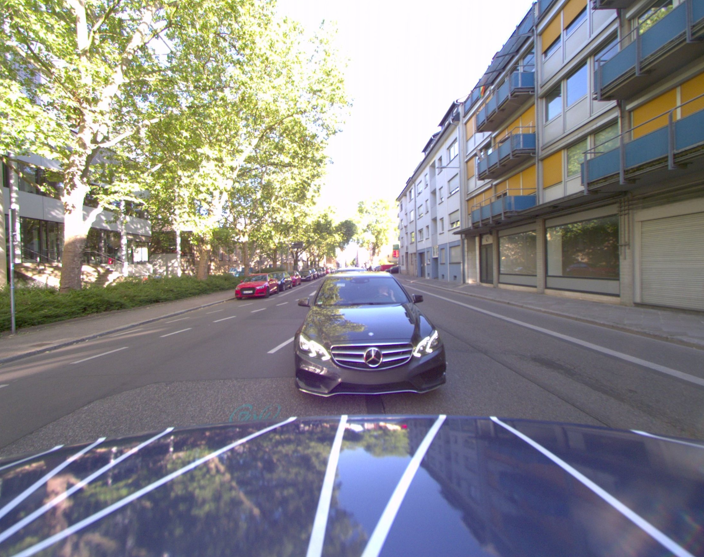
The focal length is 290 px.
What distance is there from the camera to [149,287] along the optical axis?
14442mm

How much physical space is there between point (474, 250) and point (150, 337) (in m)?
19.8

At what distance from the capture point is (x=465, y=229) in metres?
21.3

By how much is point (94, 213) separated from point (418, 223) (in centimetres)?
3097

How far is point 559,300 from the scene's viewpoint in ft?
39.4

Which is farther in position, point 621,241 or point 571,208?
point 571,208

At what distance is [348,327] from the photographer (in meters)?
3.78

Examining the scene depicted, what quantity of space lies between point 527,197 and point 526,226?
179cm

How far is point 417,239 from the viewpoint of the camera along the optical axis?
36.3 m

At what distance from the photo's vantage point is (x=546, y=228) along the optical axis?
12.9 meters

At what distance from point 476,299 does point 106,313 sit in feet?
51.4

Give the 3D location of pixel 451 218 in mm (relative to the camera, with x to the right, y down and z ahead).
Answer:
(8324, -5068, 24426)

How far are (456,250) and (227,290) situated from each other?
710 inches

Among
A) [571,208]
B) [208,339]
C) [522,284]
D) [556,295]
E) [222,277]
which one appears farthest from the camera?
[222,277]

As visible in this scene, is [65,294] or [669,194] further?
[65,294]

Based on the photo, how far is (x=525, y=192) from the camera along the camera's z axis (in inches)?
562

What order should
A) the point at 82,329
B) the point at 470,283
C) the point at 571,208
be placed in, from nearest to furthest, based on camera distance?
the point at 82,329 < the point at 571,208 < the point at 470,283

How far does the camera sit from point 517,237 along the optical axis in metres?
15.7

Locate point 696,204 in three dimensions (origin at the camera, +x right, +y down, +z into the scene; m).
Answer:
(8.62, -1.87, 7.45)

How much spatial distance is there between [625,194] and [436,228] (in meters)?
21.4

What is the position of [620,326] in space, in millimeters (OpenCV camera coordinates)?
(6690, 1172, 7454)

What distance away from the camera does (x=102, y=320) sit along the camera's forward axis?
32.4 ft

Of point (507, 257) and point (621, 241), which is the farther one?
point (507, 257)
